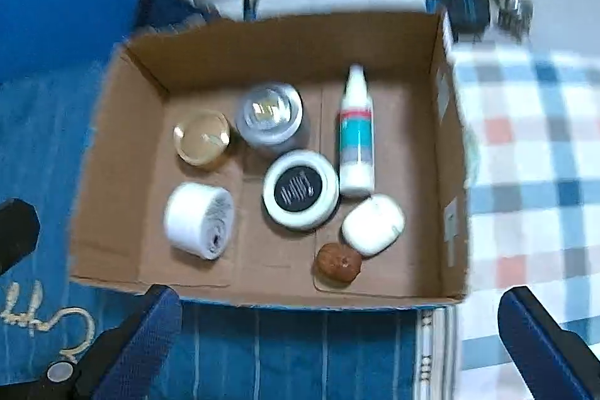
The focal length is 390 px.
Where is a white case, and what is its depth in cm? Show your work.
Pixel: (373, 225)
Edges: (351, 247), (396, 204)
Apparent size = √((396 − 351)² + (247 − 204)²) = 62 px
Actual size ≈ 5.5 cm
Depth = focal length × actual size / apparent size = 390 × 5.5 / 62 = 34.6 cm
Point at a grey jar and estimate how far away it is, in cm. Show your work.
Pixel: (271, 113)
Edges: (258, 85), (282, 153)
Apparent size = √((282 − 258)² + (153 − 85)²) = 72 px
Actual size ≈ 7.0 cm
Depth = focal length × actual size / apparent size = 390 × 7.0 / 72 = 37.9 cm
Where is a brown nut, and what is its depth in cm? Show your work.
Pixel: (339, 262)
Edges: (318, 252), (359, 272)
Apparent size = √((359 − 318)² + (272 − 252)²) = 46 px
Actual size ≈ 3.9 cm
Depth = focal length × actual size / apparent size = 390 × 3.9 / 46 = 33.1 cm
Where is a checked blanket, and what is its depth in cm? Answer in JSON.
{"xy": [581, 160], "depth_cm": 35.1}
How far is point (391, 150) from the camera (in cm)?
37.8
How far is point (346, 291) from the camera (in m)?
0.342
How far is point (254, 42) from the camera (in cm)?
35.7
